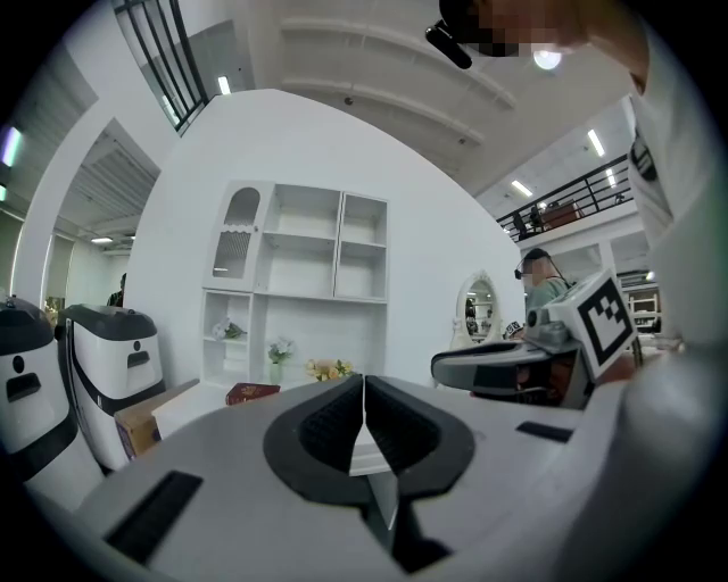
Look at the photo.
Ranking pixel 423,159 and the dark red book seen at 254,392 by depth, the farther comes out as pixel 423,159.
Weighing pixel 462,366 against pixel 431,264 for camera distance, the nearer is pixel 462,366.
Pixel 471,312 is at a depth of 140 cm.
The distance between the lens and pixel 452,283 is 135 cm.
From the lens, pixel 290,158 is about 112 cm away.
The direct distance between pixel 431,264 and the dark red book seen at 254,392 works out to 142 cm.
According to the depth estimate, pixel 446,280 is 133 cm from the camera.
